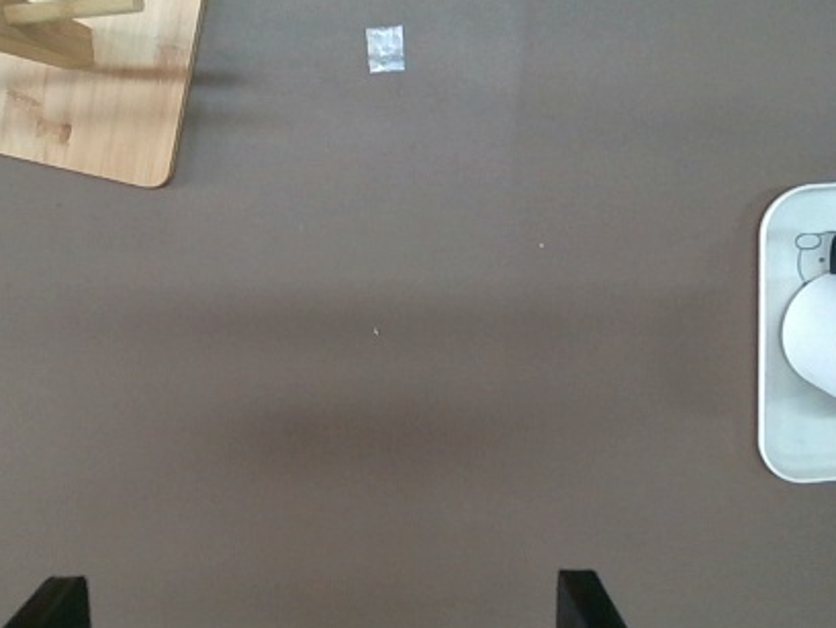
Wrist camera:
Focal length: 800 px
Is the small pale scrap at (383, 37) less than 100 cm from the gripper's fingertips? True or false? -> true
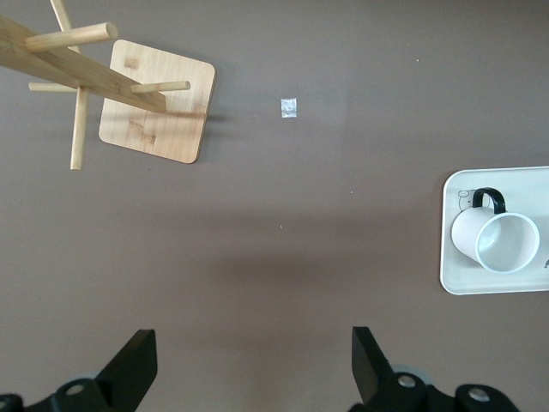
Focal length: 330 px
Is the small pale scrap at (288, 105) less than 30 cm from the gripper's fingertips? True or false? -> false
